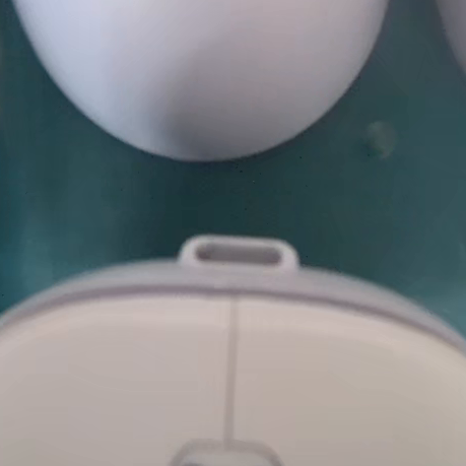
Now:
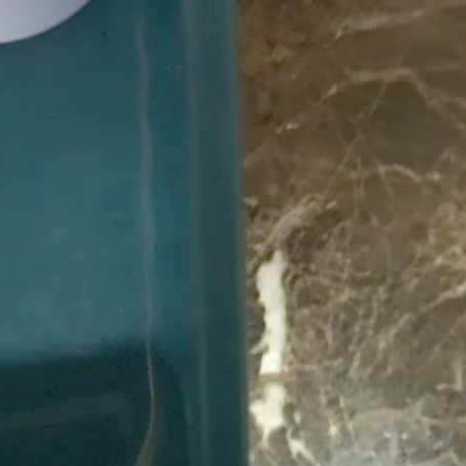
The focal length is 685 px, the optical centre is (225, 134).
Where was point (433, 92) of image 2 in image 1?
out of view
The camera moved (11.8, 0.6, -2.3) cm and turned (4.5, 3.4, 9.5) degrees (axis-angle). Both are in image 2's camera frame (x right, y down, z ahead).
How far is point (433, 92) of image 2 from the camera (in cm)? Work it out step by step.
Same point in image 1: out of view, so can't triangulate
Depth by eye: about 14.5 cm
